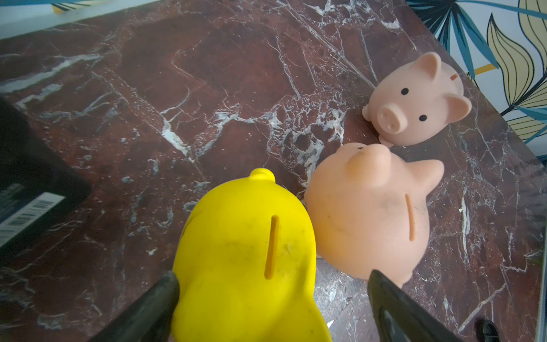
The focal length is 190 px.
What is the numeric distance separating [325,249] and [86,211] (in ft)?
0.69

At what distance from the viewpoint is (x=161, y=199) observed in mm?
184

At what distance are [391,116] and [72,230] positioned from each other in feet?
1.14

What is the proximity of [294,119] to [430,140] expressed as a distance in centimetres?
27.5

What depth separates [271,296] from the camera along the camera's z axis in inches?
3.71

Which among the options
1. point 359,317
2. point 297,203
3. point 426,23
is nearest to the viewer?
point 297,203

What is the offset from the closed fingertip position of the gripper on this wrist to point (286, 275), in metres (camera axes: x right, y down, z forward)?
(0.007, 0.002, 0.008)

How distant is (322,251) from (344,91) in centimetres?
24.6

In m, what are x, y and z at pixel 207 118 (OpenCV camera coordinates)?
(-0.076, -0.057, 0.223)

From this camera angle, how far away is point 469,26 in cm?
47.9

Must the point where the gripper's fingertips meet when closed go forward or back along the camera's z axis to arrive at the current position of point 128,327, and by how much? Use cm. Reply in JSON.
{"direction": "back", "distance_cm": 3.2}

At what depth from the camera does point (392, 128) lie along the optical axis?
252mm

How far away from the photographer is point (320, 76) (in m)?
0.30

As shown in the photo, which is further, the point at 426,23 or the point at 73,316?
the point at 426,23

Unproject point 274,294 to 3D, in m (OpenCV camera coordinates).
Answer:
(0.001, 0.058, 0.095)

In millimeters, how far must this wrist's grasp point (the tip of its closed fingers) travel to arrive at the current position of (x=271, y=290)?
6

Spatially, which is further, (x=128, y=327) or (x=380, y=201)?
(x=380, y=201)

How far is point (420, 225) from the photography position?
0.15m

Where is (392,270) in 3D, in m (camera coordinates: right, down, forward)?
(0.093, 0.073, 0.149)

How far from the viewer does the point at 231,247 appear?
0.11m

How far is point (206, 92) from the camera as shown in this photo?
0.759ft

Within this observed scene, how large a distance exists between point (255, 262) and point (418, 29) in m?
0.64

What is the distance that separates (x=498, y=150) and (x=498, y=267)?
0.26 meters

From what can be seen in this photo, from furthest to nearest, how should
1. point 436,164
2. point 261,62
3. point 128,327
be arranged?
point 261,62 → point 436,164 → point 128,327

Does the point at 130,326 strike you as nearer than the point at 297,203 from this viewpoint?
Yes

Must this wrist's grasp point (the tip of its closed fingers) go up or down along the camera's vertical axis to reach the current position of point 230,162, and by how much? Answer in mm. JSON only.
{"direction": "up", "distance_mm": 58}

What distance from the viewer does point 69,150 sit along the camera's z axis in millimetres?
171
